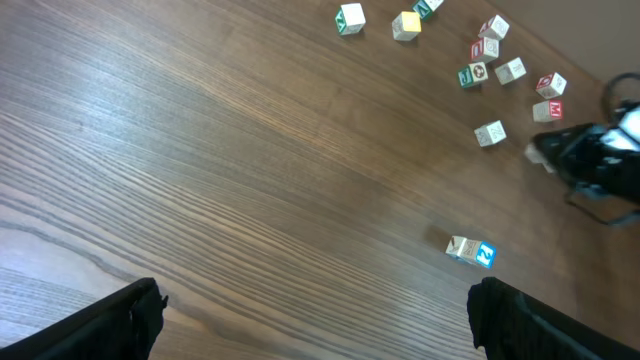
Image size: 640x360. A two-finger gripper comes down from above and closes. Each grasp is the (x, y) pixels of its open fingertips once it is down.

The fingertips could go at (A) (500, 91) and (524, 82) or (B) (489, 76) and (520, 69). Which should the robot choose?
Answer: B

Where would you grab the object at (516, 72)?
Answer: [[496, 52], [512, 95]]

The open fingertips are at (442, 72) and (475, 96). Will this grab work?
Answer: No

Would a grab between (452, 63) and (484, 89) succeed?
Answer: Yes

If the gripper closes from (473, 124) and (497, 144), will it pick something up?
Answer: Yes

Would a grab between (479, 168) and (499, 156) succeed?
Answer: No

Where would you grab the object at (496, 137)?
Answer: [[483, 117], [497, 146]]

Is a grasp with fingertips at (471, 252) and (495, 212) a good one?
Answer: No

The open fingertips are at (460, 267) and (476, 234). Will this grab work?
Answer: Yes

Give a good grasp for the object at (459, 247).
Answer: [[464, 273], [478, 232]]

